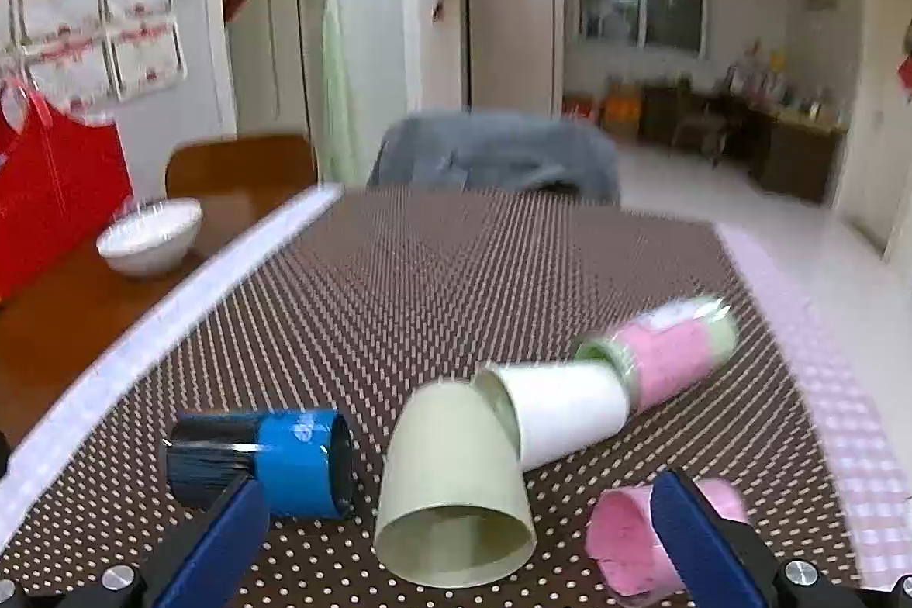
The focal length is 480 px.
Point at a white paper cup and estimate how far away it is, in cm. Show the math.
Location: (554, 409)
Endpoints: (539, 364), (574, 450)
Apparent size = √((574 − 539)² + (450 − 364)²) = 93 px
Real size ≈ 5.8 cm
Depth = focal length × real size / apparent size = 480 × 5.8 / 93 = 29.9 cm
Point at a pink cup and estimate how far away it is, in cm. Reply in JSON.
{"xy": [622, 542], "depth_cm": 23.0}
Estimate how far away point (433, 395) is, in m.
0.272
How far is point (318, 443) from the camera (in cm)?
24.4
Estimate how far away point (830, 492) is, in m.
0.259
